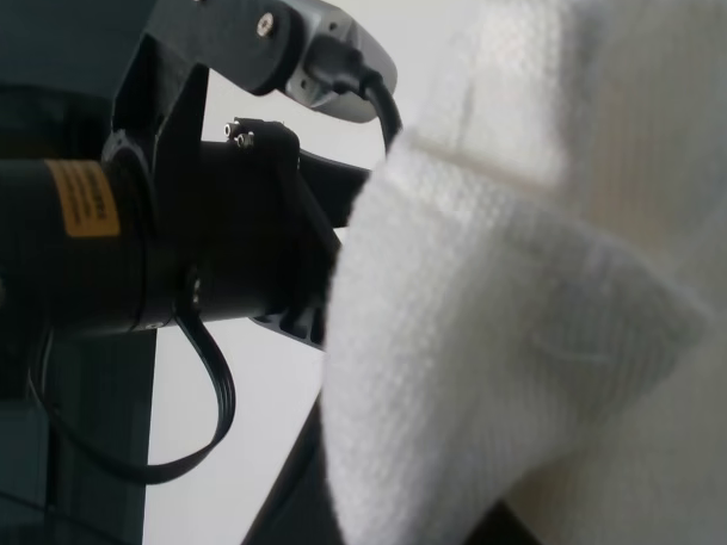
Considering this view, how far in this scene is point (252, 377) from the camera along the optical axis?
1.941 feet

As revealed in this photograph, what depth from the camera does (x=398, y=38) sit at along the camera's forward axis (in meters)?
0.438

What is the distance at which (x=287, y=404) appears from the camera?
547 millimetres

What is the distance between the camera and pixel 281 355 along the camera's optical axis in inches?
21.81

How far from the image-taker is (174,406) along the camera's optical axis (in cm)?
76.9

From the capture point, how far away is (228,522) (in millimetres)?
628

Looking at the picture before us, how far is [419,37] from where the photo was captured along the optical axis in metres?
0.422

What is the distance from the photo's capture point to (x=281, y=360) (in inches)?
21.80

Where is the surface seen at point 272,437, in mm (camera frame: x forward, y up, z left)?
(565, -127, 70)
